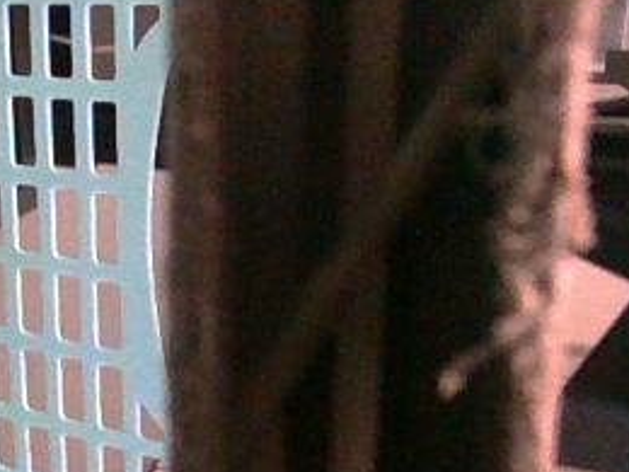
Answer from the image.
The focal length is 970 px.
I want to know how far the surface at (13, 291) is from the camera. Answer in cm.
32.9 cm
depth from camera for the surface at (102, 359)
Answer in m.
0.292 m
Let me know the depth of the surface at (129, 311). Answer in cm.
27.5 cm
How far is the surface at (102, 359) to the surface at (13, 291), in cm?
5.7 cm
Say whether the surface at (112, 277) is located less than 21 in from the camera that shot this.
Yes
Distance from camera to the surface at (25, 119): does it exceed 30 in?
No
